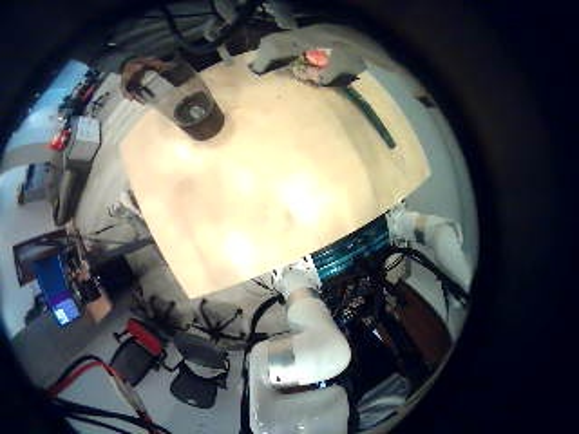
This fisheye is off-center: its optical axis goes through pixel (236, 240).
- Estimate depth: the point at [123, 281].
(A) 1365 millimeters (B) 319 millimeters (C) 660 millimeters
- A
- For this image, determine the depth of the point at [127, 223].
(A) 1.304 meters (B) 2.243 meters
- A
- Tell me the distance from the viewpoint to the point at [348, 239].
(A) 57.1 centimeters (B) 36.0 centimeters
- B
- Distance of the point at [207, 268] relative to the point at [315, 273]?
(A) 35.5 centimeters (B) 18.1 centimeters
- A
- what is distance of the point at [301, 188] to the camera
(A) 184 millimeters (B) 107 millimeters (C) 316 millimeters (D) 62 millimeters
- C
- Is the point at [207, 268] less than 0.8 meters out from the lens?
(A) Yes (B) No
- A
